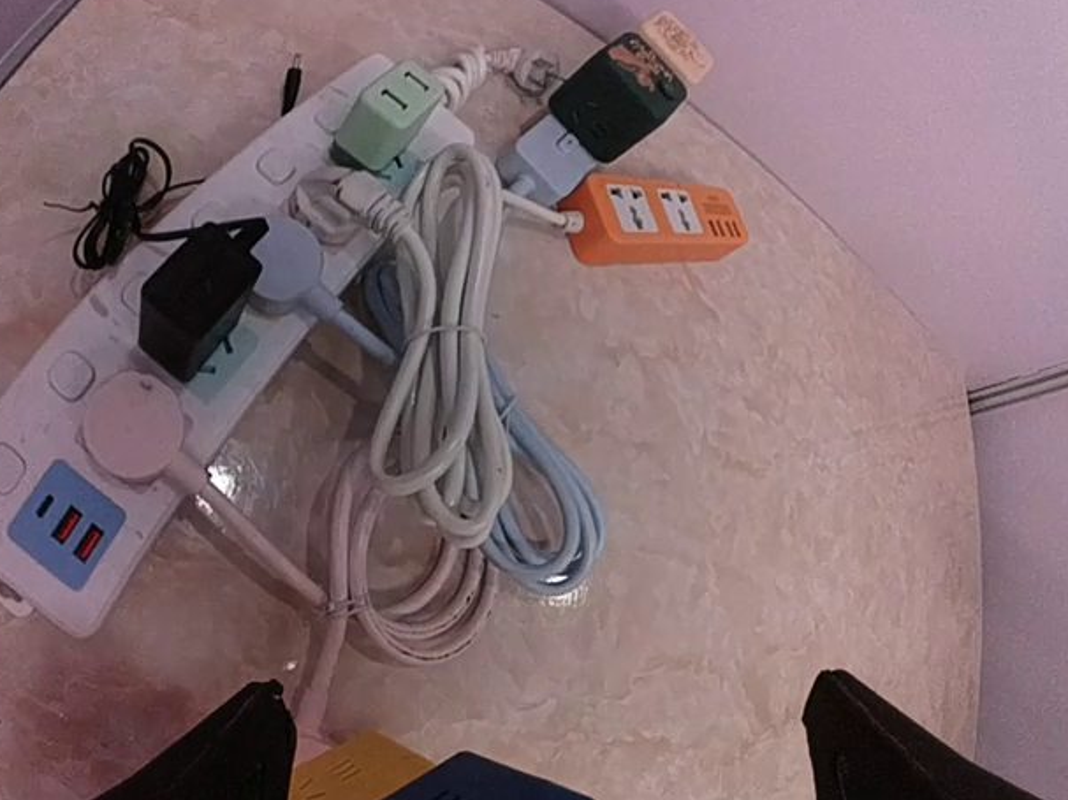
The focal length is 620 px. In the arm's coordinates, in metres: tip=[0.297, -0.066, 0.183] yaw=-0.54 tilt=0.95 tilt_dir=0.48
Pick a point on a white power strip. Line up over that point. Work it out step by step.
White power strip: at (62, 533)
Where the gripper would land: (295, 646)
Offset right in the picture ≈ -0.095 m
Offset up in the picture ≈ 0.034 m
Picture right, in the arm's axes = (cos(yaw), sin(yaw)) = (cos(-0.54), sin(-0.54)) = (0.858, -0.514)
Picture up, in the arm's axes = (-sin(yaw), cos(yaw)) = (0.514, 0.858)
Move = offset right × picture right + offset up × picture up = -0.095 × (0.858, -0.514) + 0.034 × (0.514, 0.858) = (-0.064, 0.078) m
Goal = tip + move = (0.297, -0.066) + (-0.064, 0.078) = (0.233, 0.012) m
Distance to move = √((-0.064)² + 0.078²) = 0.101 m
Lined up before moving (within 0.02 m)? 0.101 ≥ 0.02, so no
